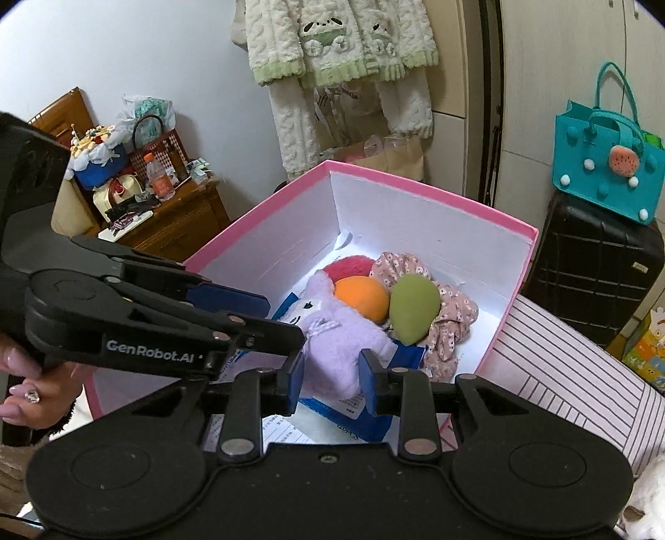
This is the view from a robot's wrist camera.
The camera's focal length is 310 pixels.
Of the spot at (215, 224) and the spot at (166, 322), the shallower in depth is the spot at (166, 322).
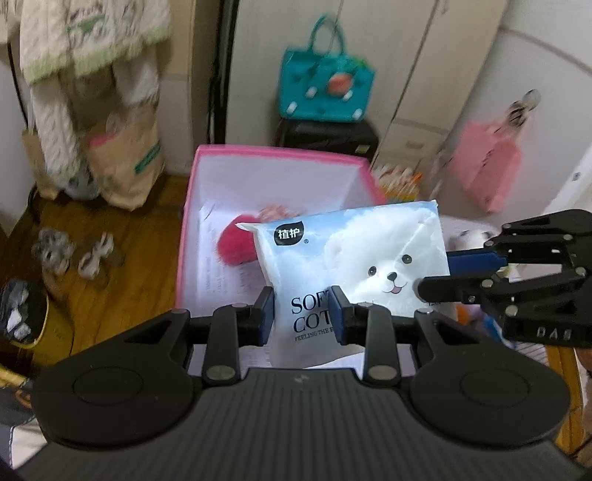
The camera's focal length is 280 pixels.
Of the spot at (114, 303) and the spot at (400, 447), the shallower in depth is the spot at (400, 447).
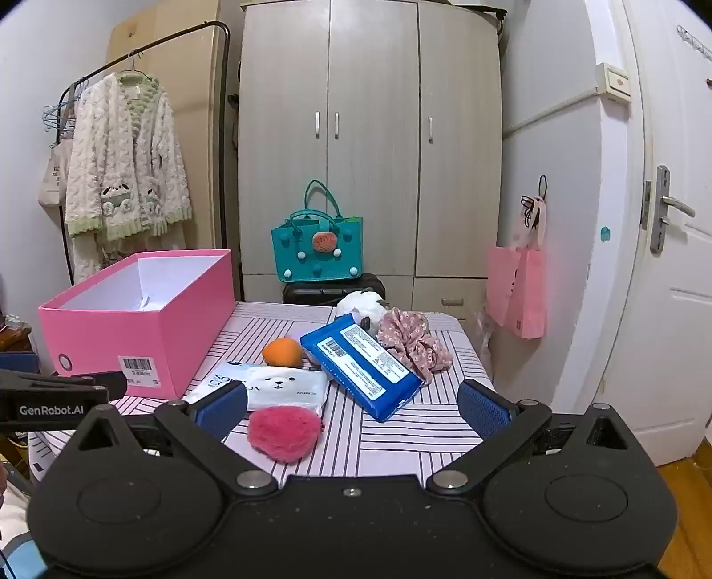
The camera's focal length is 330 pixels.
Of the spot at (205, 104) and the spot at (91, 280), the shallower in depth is the spot at (91, 280).
